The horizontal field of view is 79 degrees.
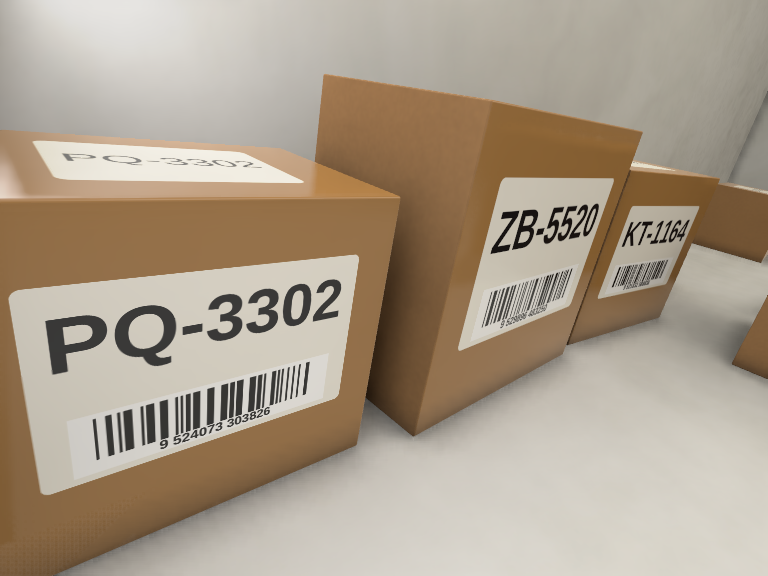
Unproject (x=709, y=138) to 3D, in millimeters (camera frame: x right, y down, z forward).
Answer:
(1400, -643, 1987)

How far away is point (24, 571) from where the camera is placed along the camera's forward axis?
11.29 inches

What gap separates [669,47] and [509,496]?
154.2 cm

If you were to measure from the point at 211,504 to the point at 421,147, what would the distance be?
344mm

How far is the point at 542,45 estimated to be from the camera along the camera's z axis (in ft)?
3.304

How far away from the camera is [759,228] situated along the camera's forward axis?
5.133 ft

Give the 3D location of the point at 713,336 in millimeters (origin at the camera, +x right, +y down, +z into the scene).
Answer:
(629, 93, 882)

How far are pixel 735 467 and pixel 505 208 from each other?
0.408 m

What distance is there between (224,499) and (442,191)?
312 mm

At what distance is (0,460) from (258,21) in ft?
1.869

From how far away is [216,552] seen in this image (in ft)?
1.095

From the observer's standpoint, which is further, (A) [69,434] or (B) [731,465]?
(B) [731,465]

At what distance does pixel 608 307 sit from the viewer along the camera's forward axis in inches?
30.33

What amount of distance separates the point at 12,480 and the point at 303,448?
0.670 feet

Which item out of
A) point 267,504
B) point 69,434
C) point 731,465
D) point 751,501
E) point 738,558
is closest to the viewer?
point 69,434

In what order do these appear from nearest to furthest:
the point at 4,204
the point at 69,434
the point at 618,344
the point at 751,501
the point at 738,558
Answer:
the point at 4,204
the point at 69,434
the point at 738,558
the point at 751,501
the point at 618,344

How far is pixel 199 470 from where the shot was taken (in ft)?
1.124

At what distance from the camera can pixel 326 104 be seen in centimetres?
49.6

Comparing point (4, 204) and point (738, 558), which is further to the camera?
point (738, 558)

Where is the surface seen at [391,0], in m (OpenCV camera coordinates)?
(0.012, -0.449, 0.722)

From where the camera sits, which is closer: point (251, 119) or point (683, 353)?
point (251, 119)

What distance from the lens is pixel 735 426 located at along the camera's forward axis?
1.974 feet

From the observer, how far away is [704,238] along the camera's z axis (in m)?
1.676
